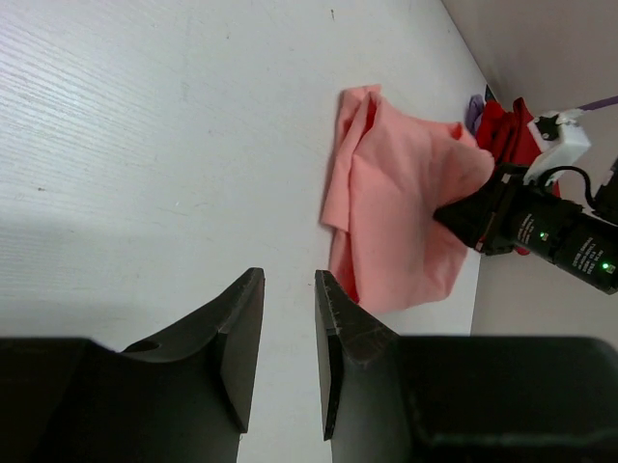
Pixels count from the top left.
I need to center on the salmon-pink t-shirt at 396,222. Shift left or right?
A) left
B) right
B) right

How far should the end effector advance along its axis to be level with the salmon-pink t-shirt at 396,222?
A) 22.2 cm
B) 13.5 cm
A) 22.2 cm

